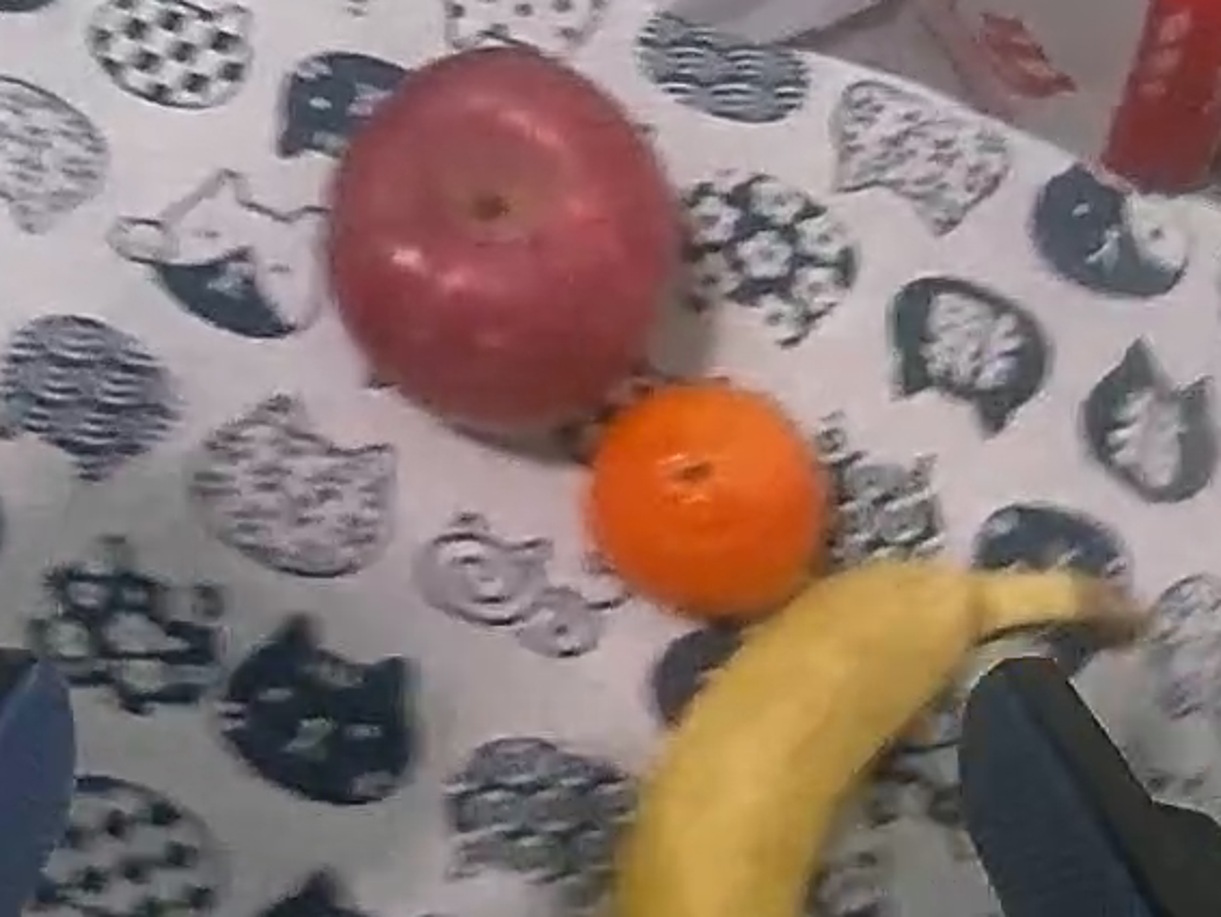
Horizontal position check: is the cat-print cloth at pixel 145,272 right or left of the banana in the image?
left
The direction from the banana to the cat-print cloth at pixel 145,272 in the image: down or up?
up
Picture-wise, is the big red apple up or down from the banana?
up
